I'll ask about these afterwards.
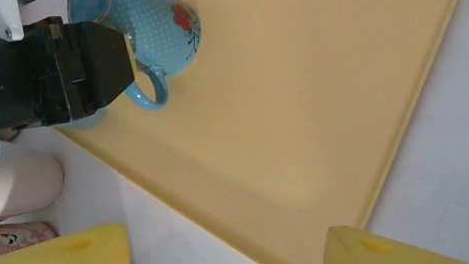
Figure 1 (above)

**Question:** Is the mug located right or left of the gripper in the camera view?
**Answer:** left

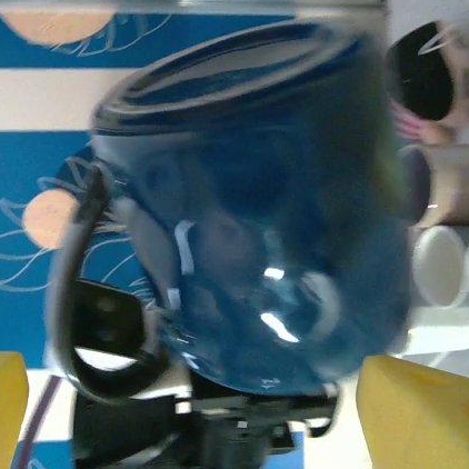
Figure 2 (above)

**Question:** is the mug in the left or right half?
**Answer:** right

